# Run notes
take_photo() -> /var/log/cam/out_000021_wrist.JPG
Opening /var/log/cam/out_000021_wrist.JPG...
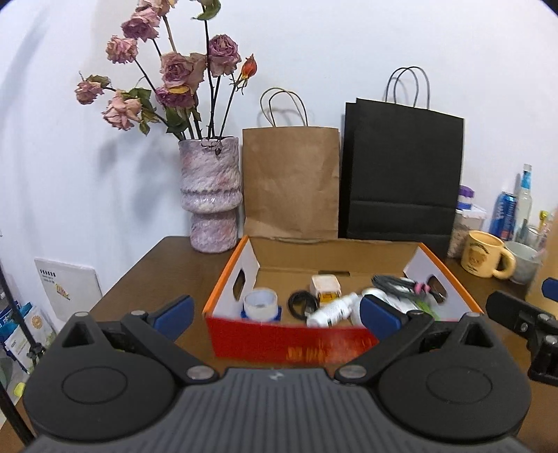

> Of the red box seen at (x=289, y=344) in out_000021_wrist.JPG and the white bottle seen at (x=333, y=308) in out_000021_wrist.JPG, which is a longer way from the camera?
I'd go with the white bottle.
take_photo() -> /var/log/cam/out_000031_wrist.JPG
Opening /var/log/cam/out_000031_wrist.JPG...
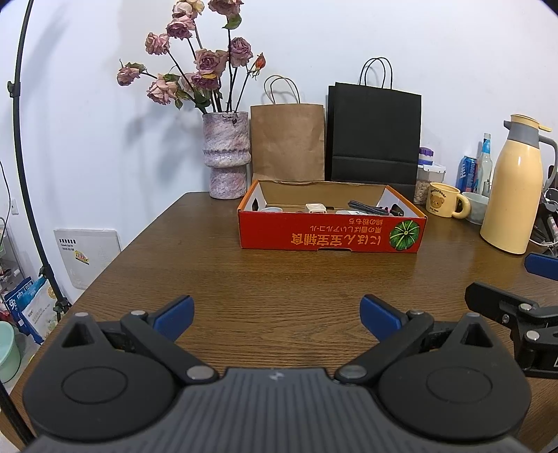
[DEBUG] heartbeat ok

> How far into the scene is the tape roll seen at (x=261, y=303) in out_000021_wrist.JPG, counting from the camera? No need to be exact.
About 327 millimetres from the camera.
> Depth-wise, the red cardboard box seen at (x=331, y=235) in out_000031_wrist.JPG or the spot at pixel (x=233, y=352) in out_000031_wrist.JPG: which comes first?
The spot at pixel (x=233, y=352) in out_000031_wrist.JPG is closer.
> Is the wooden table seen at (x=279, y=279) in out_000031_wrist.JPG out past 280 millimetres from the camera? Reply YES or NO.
YES
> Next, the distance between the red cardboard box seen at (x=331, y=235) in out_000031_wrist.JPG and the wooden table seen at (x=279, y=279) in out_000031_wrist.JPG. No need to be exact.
My estimate is 123 millimetres.
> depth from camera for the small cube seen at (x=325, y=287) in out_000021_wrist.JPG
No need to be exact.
Roughly 378 millimetres from the viewpoint.
